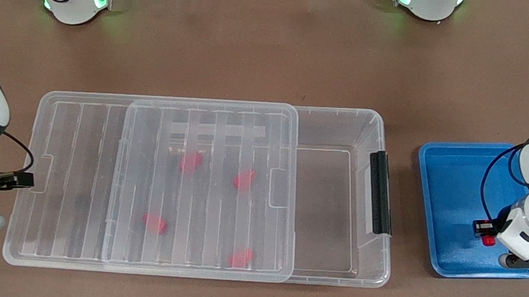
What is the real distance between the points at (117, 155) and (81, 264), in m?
0.24
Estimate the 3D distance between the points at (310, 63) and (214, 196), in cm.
53.8
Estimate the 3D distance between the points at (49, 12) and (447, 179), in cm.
122.5
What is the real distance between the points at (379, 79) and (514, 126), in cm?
37.0
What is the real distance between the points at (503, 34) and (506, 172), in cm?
42.9
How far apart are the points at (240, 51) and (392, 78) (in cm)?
43.4
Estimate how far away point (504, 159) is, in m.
1.13
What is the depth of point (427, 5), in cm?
125.0
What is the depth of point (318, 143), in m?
1.16
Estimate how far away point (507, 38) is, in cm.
125.9
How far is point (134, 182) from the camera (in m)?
0.93
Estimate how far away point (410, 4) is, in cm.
127.8
